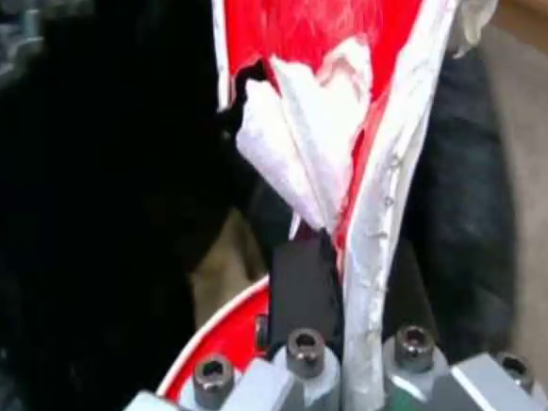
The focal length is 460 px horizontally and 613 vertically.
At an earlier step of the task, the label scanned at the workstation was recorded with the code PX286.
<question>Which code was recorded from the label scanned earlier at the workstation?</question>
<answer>The code was PX286.</answer>
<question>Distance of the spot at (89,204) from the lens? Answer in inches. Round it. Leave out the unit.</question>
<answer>12</answer>
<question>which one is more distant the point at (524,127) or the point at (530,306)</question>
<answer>point at (524,127)</answer>
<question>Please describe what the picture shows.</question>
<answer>The picture shows a gripper with metal bolts at the bottom edge, close to a torn red and white item with crumpled white material, against a mostly dark background.</answer>
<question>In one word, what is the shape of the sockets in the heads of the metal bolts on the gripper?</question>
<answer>Hexagonal.</answer>
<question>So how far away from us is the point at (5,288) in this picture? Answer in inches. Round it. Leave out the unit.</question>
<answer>9</answer>
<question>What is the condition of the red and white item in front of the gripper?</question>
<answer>It is torn open, with a ragged edge.</answer>
